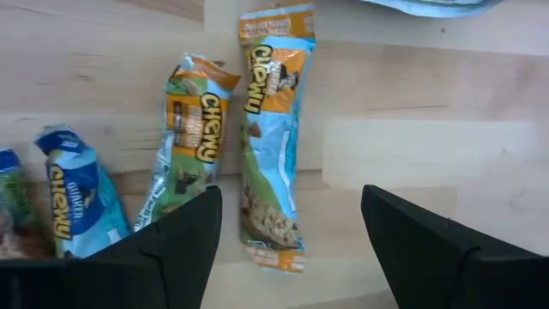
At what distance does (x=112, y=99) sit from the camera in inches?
5.75

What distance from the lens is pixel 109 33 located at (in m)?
0.141

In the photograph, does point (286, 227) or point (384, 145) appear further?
point (384, 145)

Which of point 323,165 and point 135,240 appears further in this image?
point 323,165

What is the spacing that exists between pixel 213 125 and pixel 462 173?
170 millimetres

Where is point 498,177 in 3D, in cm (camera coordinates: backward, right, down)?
(-19.5, 16.0, 1.7)

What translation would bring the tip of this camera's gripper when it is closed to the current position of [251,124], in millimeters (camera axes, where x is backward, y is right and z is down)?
(-29, -20, -33)

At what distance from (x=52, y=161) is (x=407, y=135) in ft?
0.634

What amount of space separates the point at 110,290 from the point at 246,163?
0.335ft

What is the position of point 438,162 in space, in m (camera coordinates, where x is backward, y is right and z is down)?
(-0.185, 0.111, 0.006)

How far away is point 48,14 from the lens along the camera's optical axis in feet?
0.445

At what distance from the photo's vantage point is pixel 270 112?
5.31 inches

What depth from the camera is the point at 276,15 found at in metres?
0.141

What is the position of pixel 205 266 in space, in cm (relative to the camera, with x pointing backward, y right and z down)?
(-8.5, -2.0, 3.4)

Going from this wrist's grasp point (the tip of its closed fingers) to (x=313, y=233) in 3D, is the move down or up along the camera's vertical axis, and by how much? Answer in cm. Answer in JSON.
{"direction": "down", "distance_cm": 3.3}

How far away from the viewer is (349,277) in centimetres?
19.2

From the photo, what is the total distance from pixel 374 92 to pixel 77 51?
0.166 m

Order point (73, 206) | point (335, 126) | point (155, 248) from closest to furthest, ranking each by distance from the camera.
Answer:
point (155, 248) → point (73, 206) → point (335, 126)

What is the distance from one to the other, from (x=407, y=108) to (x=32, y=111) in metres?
0.212

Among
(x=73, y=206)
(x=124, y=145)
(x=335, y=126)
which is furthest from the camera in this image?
(x=335, y=126)

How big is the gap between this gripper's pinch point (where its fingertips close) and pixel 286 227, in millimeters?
42

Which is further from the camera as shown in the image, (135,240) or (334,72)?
(334,72)

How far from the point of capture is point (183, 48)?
149 mm

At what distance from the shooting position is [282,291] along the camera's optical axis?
0.183 m

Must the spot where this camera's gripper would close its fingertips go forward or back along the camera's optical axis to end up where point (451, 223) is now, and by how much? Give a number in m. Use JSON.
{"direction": "back", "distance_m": 0.035}

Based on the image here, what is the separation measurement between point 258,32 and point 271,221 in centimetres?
9.8

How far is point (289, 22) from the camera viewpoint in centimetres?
13.8
